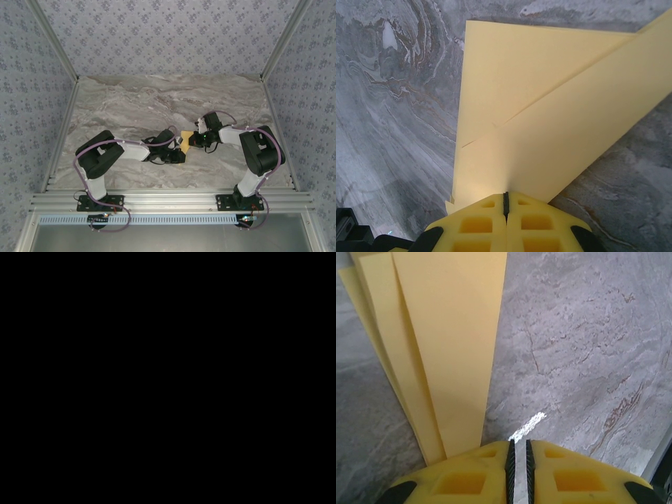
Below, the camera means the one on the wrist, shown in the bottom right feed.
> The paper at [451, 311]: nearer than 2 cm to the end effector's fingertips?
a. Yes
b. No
b
